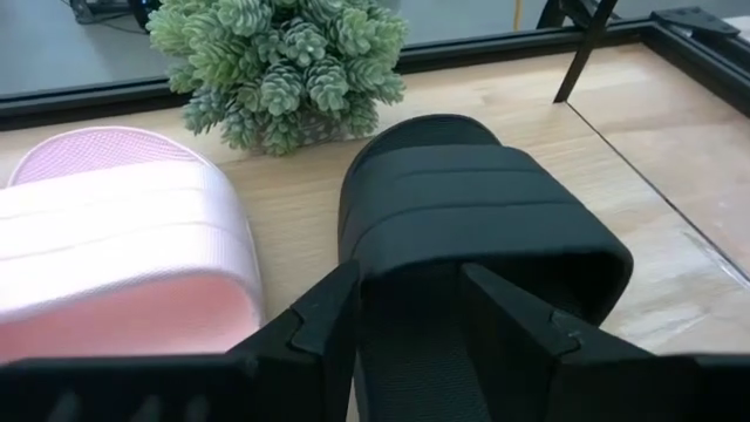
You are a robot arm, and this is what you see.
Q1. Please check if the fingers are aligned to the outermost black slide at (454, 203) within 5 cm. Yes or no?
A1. yes

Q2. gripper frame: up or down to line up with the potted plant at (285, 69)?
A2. up

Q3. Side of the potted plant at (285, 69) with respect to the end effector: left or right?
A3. left

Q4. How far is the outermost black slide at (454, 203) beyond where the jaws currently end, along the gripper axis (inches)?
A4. 1.2 in

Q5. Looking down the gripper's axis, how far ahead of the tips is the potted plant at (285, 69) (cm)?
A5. 10.3 cm

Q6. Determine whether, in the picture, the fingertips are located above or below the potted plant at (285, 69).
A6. below

